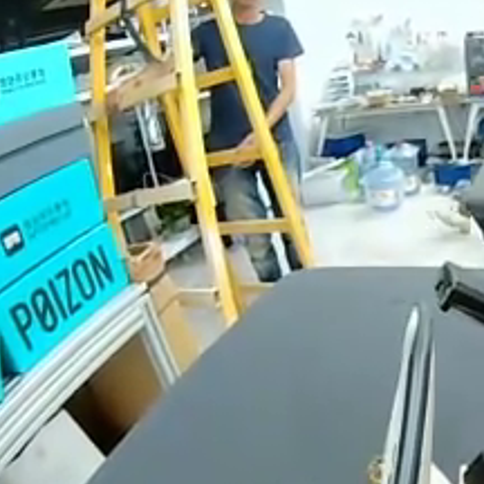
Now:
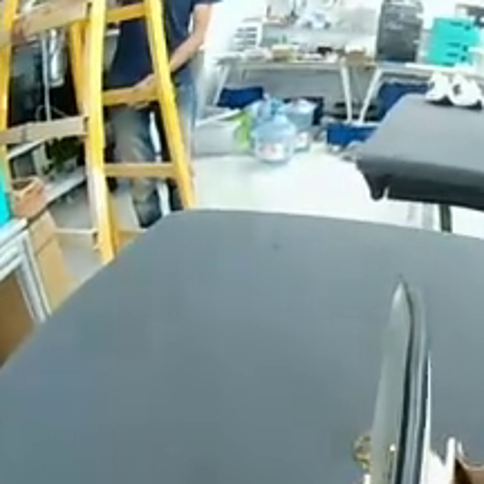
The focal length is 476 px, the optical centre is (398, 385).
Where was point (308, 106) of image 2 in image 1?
[411, 149]
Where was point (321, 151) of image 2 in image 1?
[431, 192]
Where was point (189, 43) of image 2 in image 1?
[281, 99]
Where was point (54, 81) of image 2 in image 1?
[155, 145]
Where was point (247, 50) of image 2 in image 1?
[342, 99]
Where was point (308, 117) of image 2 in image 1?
[413, 160]
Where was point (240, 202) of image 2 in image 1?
[354, 253]
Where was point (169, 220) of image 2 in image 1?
[283, 281]
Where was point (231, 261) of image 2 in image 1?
[352, 317]
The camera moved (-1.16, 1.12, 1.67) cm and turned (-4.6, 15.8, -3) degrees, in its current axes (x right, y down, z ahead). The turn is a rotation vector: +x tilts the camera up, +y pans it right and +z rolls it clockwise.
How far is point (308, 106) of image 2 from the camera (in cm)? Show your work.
In image 1: (411, 149)
Lens distortion: too large to triangulate
Depth ~ 375.0 cm
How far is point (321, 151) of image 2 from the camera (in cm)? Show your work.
In image 1: (431, 192)
Lens distortion: too large to triangulate
Depth ~ 400.0 cm
